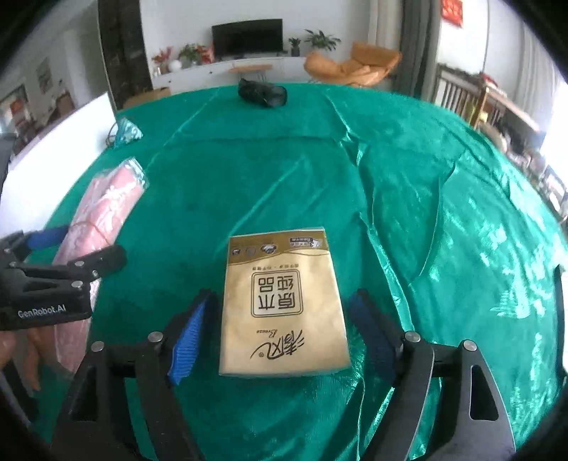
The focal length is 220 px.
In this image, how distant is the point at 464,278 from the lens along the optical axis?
116 millimetres

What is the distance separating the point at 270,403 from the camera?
0.081 metres

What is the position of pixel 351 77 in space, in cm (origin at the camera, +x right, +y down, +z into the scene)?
(52.6, -118.6, 128.0)

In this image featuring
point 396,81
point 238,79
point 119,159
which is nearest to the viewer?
point 119,159

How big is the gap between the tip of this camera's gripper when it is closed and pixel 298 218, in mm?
55

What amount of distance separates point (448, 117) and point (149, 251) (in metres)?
0.646

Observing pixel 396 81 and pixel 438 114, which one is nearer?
pixel 438 114

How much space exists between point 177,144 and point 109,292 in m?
0.203

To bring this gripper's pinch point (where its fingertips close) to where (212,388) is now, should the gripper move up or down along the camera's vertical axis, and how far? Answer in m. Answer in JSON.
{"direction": "down", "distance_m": 0.040}

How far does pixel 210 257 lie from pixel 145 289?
5.0 centimetres

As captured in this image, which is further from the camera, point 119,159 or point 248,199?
point 119,159

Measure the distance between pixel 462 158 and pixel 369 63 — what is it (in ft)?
6.668

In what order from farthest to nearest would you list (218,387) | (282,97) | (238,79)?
(238,79) → (282,97) → (218,387)

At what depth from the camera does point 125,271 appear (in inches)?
5.03

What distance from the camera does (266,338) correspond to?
0.265 feet

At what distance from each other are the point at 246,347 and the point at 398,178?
0.195m

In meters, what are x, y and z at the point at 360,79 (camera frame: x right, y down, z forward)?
(0.596, -1.172, 1.277)

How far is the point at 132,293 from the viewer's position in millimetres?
117

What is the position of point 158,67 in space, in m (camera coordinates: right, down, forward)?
(-1.656, -2.253, 1.957)

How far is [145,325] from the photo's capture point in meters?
0.104

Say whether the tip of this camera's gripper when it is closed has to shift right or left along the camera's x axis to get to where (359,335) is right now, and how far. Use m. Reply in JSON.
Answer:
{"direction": "right", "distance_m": 0.040}

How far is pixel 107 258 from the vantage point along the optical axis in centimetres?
11.4

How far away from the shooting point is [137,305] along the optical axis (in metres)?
0.112

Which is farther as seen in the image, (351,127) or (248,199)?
(351,127)

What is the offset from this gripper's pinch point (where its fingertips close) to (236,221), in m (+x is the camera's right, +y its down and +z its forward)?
(-0.033, -0.046, 0.026)

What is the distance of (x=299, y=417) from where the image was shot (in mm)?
76

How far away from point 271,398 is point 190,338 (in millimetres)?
48
